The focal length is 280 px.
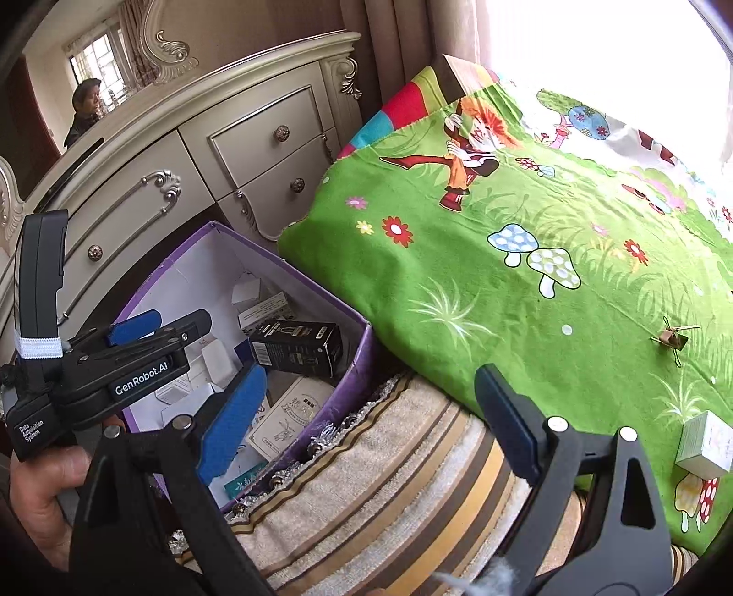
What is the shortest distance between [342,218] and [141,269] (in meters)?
0.386

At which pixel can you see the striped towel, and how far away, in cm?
[389,481], 11.7 cm

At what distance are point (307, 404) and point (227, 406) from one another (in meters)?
0.176

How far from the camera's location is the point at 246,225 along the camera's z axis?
460mm

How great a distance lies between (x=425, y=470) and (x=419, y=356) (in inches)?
3.40

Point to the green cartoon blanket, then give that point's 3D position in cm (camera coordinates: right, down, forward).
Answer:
[457, 274], at (7.4, -0.9, 23.6)

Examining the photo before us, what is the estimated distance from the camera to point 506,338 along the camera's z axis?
0.193 metres

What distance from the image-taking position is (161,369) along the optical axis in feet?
0.361

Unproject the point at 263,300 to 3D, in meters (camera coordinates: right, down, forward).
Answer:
(-0.142, 0.021, 0.353)

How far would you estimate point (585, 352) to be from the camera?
0.172m

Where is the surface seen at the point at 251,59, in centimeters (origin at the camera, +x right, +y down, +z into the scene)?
(-17.2, -32.4, 28.1)

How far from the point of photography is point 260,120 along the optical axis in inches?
14.63

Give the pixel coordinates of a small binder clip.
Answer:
(673, 339)

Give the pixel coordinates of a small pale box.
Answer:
[705, 443]

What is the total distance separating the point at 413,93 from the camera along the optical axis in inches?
12.46

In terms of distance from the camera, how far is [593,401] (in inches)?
5.82

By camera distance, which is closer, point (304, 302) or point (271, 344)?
point (271, 344)

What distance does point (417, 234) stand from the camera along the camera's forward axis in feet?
0.876

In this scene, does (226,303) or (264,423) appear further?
(226,303)

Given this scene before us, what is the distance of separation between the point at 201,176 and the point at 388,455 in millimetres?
446
